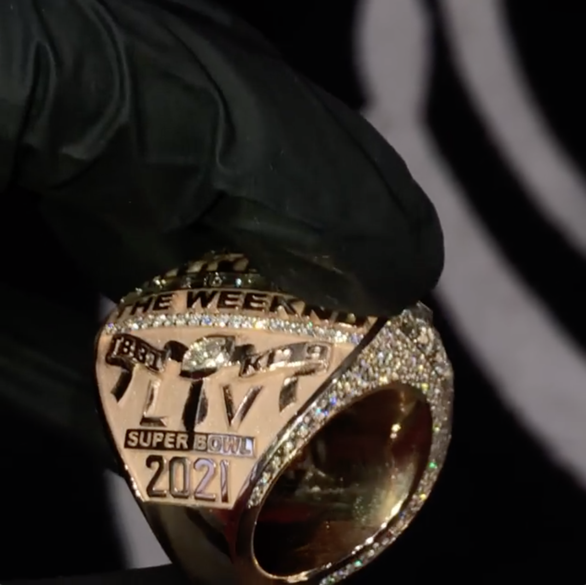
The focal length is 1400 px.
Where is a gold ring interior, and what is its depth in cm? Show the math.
Pixel: (346, 483)
Edge pixels: (265, 571), (423, 398)
Span in the image = sqrt((423 - 265)^2 + (571 - 398)^2) = 234 px
Real span ≈ 2.1 cm
Depth = focal length * real span / span in the image = 1400 * 2.1 / 234 = 12.6 cm
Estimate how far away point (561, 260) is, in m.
0.173
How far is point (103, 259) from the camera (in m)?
0.135
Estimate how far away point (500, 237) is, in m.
0.175
